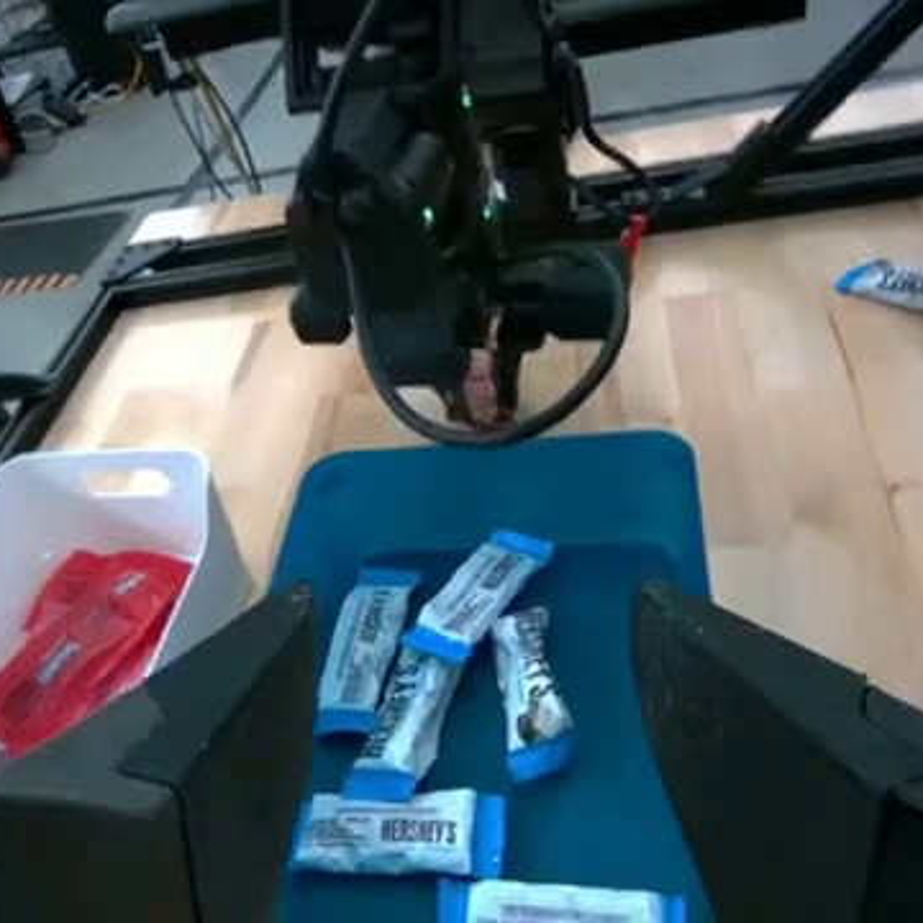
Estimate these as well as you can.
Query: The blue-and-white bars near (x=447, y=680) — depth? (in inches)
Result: The blue-and-white bars near (x=447, y=680) is at a depth of 14.5 inches.
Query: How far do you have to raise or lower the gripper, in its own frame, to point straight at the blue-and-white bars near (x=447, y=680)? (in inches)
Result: In the wrist camera image, the vertical offset of the blue-and-white bars near (x=447, y=680) from the gripper's pointing line is 6.3 inches down.
